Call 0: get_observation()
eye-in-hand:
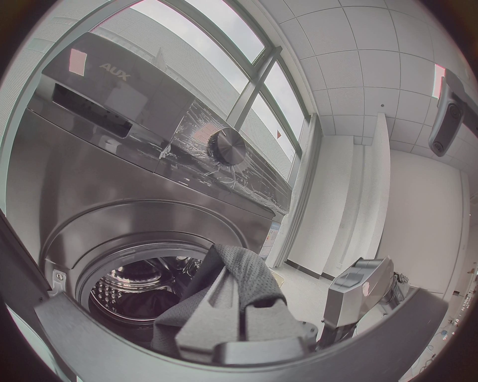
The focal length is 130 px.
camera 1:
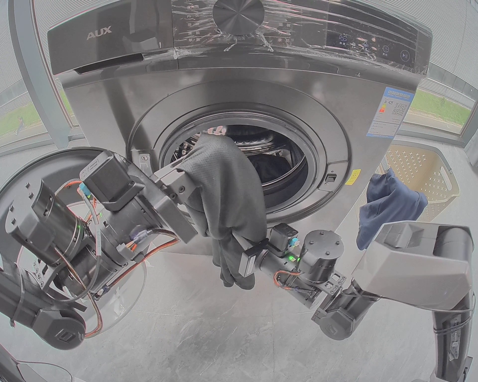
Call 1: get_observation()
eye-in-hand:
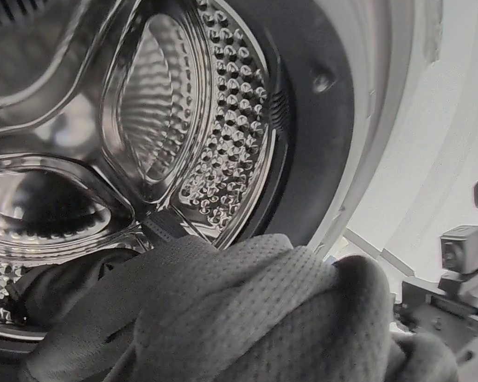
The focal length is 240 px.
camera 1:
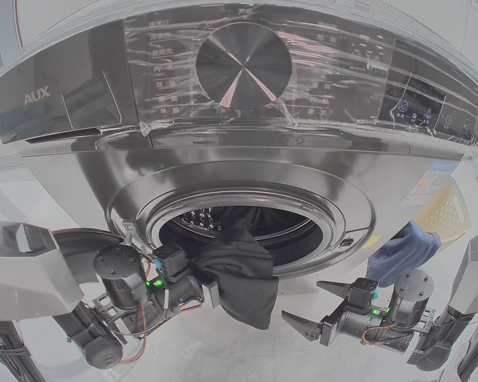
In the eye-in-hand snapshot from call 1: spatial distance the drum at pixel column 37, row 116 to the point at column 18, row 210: 0.16m.
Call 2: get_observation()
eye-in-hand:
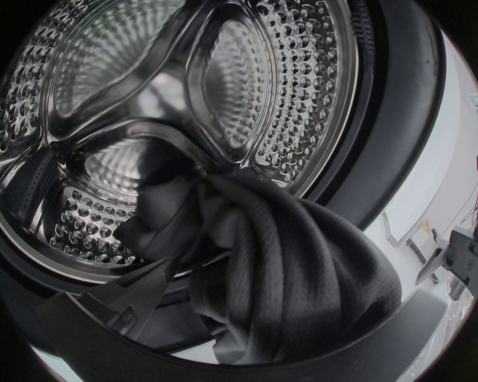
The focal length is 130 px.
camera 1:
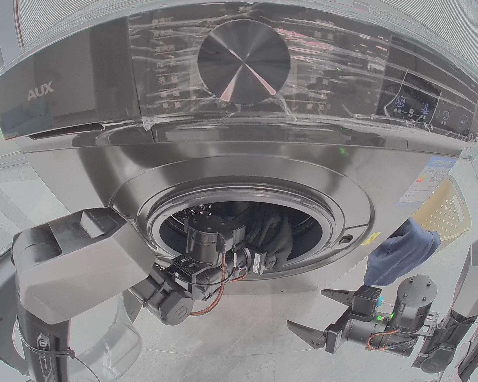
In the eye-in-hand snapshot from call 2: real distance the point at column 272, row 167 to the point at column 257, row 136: 0.10m.
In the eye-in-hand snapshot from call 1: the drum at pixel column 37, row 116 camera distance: 0.21m.
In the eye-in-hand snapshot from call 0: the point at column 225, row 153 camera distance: 0.18m.
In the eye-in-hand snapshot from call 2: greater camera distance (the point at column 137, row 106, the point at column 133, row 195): The point at column 133, row 195.
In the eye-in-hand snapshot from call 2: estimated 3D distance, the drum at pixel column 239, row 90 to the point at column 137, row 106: 0.21m.
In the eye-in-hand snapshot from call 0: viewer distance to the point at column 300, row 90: 1.77m.
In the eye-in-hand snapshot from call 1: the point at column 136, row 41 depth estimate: 0.28m.
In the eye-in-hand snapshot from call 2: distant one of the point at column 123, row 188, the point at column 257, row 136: The point at column 257, row 136.
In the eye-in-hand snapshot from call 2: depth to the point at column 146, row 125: 0.18m.
